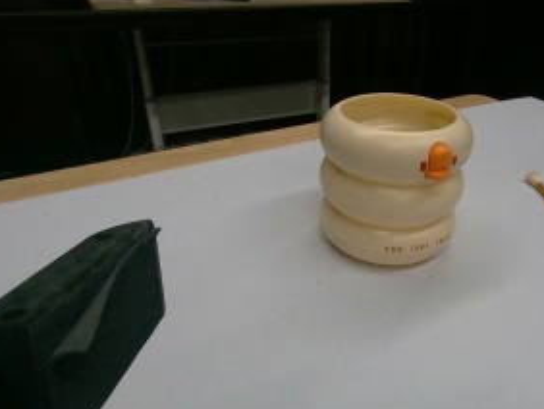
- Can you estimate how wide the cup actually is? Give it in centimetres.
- 9.6 centimeters
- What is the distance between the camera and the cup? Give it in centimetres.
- 25.5 centimeters
